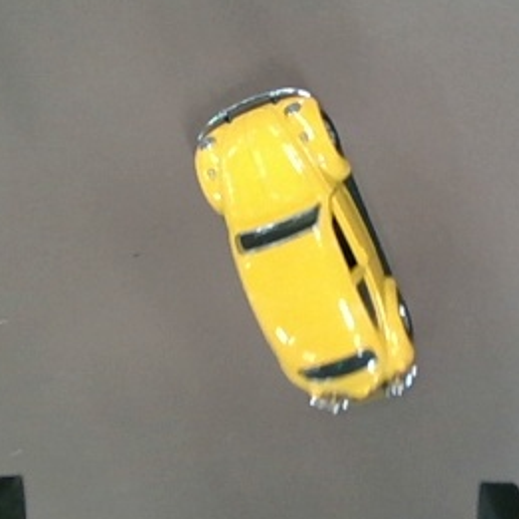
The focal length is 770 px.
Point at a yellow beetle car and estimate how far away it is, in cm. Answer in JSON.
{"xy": [275, 173], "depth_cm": 24.4}
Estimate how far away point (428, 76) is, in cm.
25.5
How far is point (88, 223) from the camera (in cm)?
28.6
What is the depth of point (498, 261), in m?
0.266
